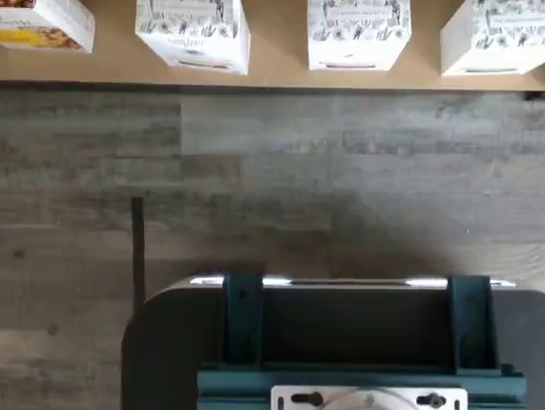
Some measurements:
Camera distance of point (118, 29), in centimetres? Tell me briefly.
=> Point (118, 29) is at a depth of 92.4 cm.
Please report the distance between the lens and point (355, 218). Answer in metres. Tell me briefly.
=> The distance between the lens and point (355, 218) is 0.973 m.
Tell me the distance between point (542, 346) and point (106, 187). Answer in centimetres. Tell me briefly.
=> The distance from point (542, 346) to point (106, 187) is 68.8 cm.
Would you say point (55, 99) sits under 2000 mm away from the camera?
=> yes
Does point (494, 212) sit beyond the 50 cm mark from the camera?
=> yes
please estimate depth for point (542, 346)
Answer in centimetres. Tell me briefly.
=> From where the picture was taken, point (542, 346) is about 62.6 cm away.
